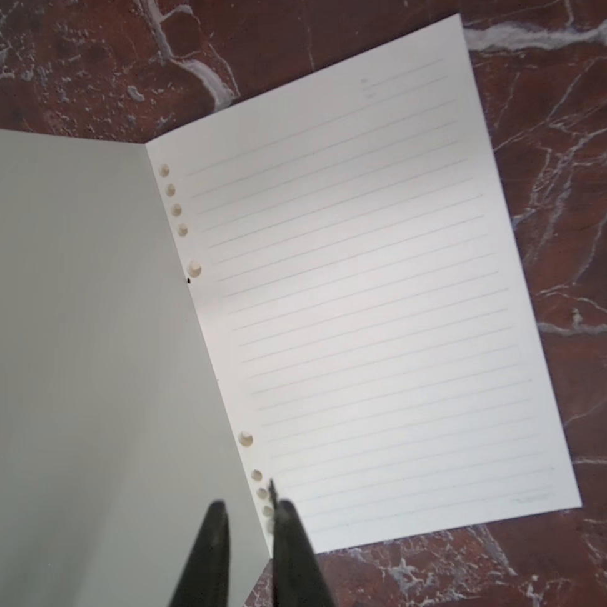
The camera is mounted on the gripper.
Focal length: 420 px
Pointing the fingers straight at the lined page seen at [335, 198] calls for a shift of 0.04 meters right and 0.03 meters up.
The horizontal offset in the image from the tool tip to the notebook seen at [168, 380] is 0.03 meters left.
Ignoring sideways offset, the notebook seen at [168, 380] is ahead of the fingertips along the gripper's axis by 0.08 meters.
